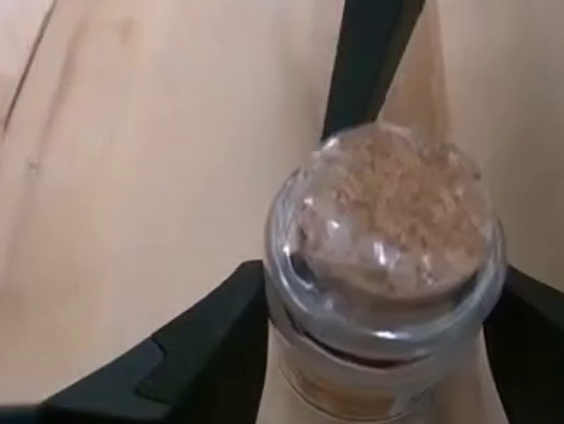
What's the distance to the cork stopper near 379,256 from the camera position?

3.1 inches.

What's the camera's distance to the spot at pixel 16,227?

6.0 inches.

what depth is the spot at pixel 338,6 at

7.6 inches.

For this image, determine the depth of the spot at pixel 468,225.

3.2 inches.

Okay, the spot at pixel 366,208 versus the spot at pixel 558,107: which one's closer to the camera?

The spot at pixel 366,208.

